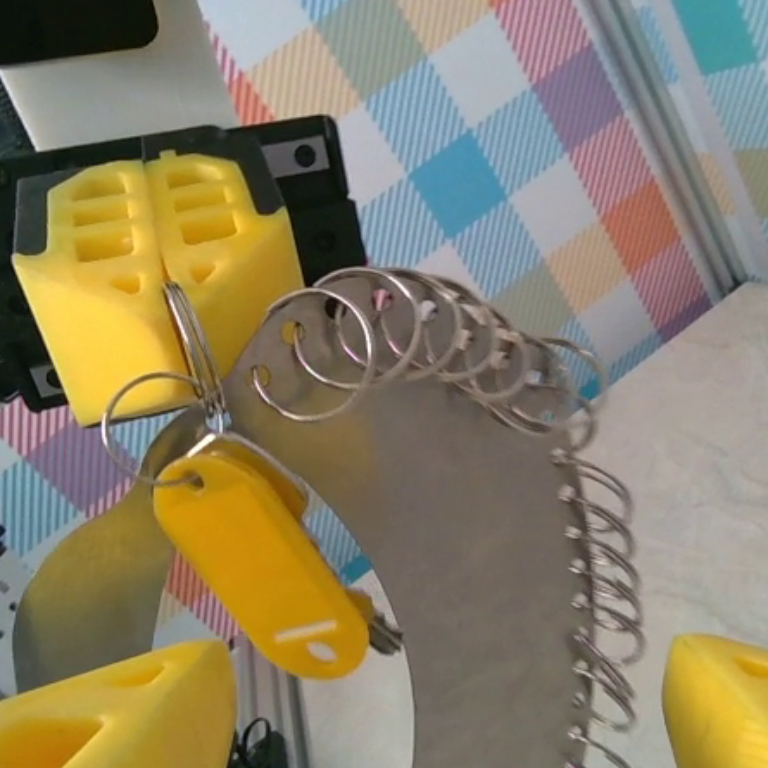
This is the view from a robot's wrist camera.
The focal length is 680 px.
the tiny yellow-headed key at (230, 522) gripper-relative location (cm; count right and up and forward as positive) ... (-3.6, 0.7, 2.5)
